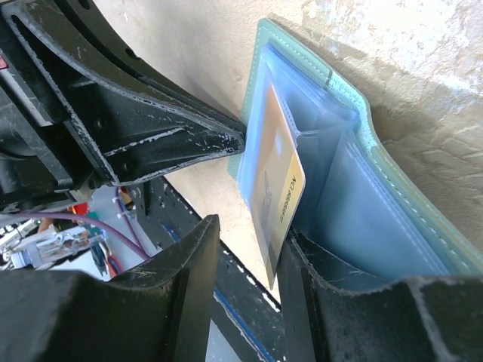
[INFO] nearest fingertip candidate the orange-gold credit card vs the light teal card holder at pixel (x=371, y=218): orange-gold credit card
